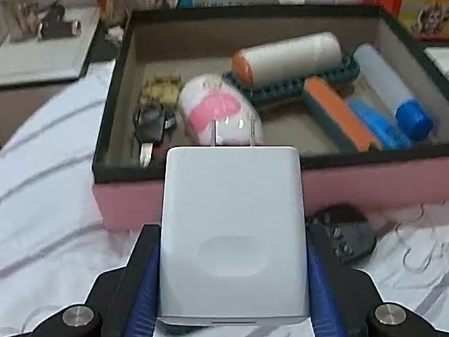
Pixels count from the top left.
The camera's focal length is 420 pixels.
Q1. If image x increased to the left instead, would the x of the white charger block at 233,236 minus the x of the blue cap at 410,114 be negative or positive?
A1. positive

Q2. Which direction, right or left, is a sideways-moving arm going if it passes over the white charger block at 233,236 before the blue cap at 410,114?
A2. right

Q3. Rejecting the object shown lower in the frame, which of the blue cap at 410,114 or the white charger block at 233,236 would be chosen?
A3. the blue cap

